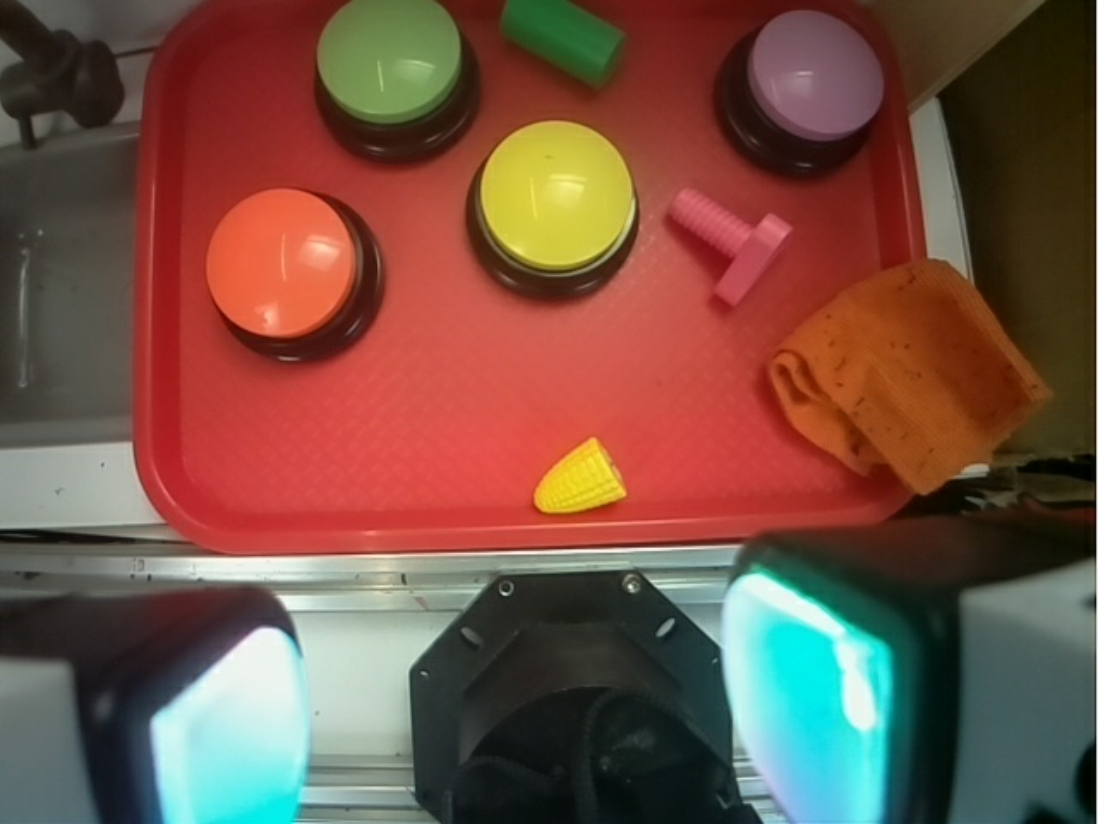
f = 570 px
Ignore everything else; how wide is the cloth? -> 10.0 cm.
